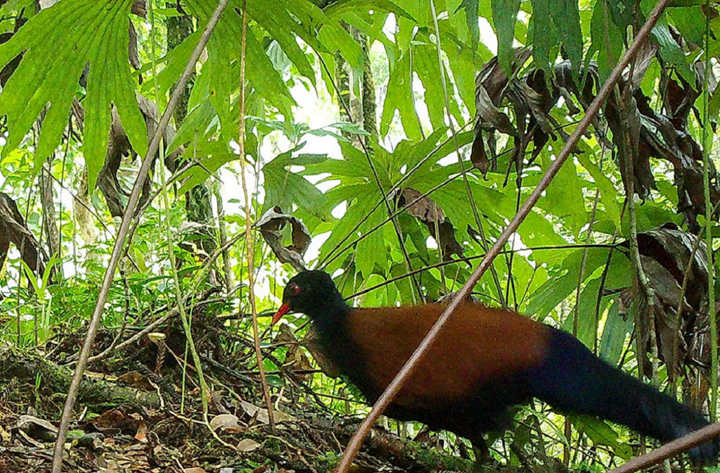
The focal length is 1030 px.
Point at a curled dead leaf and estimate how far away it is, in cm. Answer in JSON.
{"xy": [275, 236], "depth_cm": 118.5}
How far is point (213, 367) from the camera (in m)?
1.366
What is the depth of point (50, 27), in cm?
104.6
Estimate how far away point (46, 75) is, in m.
1.070
